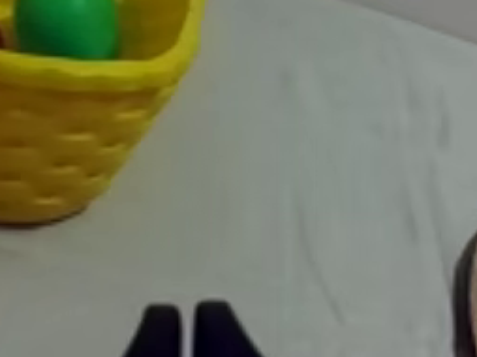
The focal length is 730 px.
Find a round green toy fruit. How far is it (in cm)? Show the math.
Location: (62, 10)
Edges: (15, 12), (115, 12)
Span in the image = 115 − 15 = 100 px
True span ≈ 5.7 cm
Depth = focal length × true span ÷ span in the image = 730 × 5.7 ÷ 100 = 41.6 cm
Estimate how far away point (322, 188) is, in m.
0.43
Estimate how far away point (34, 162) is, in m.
0.30
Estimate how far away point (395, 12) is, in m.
0.66
